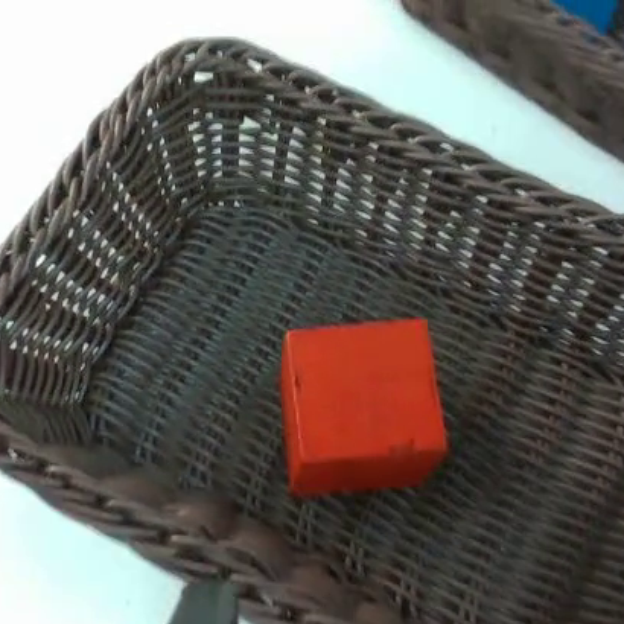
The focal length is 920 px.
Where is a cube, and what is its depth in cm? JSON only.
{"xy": [359, 388], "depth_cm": 31.1}
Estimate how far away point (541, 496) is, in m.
0.349
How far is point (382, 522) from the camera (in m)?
0.347
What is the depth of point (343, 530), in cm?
34.6
